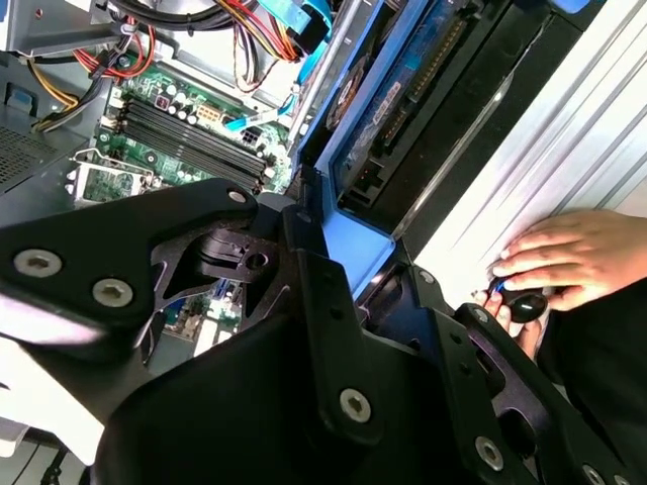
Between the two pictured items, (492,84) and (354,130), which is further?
(354,130)

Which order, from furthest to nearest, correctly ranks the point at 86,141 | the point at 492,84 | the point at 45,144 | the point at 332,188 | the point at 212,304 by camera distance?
1. the point at 212,304
2. the point at 86,141
3. the point at 45,144
4. the point at 332,188
5. the point at 492,84

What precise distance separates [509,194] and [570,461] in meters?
0.385

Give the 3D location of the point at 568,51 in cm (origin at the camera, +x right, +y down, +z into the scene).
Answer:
(12.1, -9.3, 19.4)

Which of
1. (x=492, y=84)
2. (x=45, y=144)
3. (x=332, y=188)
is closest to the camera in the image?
(x=492, y=84)

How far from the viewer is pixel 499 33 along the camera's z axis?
0.363 feet

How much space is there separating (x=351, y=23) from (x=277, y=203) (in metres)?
0.137

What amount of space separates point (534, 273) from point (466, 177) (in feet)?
0.823

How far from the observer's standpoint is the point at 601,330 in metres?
0.619

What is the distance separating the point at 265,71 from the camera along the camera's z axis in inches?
13.63

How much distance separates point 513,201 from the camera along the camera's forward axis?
0.428 meters

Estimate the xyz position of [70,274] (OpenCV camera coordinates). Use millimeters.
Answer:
(-41, 6, 65)

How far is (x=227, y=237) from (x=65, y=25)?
23.0 centimetres

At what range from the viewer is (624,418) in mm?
580

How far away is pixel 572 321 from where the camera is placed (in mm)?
674

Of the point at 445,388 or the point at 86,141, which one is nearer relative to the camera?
the point at 445,388

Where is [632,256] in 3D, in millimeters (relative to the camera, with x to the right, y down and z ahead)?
(311, 16, 396)

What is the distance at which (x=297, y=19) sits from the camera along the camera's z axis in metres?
0.156

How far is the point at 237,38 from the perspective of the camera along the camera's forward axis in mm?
333

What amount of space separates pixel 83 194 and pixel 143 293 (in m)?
0.362

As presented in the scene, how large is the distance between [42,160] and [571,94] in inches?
18.41

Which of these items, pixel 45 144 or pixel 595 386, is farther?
pixel 595 386

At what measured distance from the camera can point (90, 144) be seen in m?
0.373
